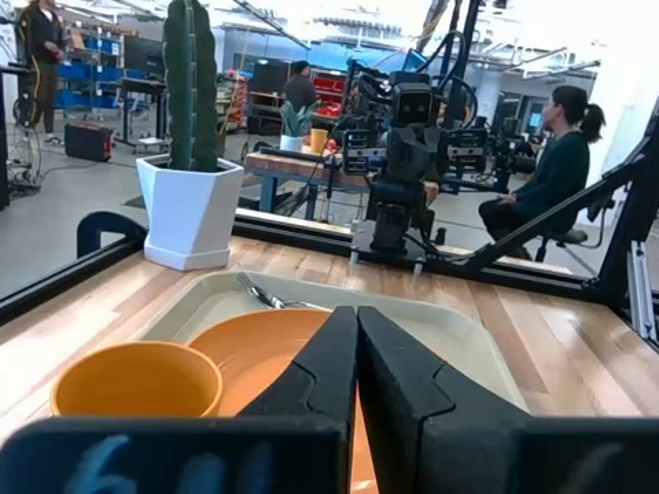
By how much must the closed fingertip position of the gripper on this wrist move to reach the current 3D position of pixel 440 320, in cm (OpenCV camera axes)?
(13.1, 7.3, 45.4)

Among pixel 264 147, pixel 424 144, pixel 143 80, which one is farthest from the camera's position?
pixel 143 80

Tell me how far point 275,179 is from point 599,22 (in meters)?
3.867

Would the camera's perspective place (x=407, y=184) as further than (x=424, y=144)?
Yes

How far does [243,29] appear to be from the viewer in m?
4.240

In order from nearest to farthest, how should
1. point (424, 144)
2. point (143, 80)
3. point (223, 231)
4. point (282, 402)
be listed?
1. point (282, 402)
2. point (424, 144)
3. point (223, 231)
4. point (143, 80)

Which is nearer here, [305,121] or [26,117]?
[305,121]

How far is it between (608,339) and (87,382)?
0.634 metres

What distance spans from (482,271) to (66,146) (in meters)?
5.191

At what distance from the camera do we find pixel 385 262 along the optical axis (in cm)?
75.8

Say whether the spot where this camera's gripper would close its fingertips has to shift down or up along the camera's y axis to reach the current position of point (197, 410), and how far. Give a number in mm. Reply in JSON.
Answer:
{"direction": "down", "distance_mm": 72}

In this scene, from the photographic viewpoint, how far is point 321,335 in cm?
8.6

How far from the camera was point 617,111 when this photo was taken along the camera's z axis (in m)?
4.094

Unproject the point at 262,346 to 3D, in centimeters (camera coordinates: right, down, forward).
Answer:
(-6.7, 9.9, 44.1)

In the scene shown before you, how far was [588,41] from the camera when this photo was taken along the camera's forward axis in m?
4.083

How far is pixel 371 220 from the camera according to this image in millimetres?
801

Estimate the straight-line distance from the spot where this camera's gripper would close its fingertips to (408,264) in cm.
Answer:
65.5

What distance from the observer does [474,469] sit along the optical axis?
0.046m

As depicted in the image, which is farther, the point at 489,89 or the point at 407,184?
the point at 489,89

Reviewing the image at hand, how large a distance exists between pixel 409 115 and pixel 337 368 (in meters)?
0.558

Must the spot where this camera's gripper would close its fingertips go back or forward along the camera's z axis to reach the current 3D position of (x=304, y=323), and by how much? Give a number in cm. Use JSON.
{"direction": "forward", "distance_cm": 36.3}

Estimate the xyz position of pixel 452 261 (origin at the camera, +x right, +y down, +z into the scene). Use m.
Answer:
(0.208, 0.025, 0.760)

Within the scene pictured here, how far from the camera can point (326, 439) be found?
0.035 meters

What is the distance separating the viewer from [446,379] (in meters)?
0.069

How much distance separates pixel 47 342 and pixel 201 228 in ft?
0.787

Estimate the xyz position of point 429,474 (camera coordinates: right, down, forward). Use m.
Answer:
(0.013, 0.030, 0.058)

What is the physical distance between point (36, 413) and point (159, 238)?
0.316m
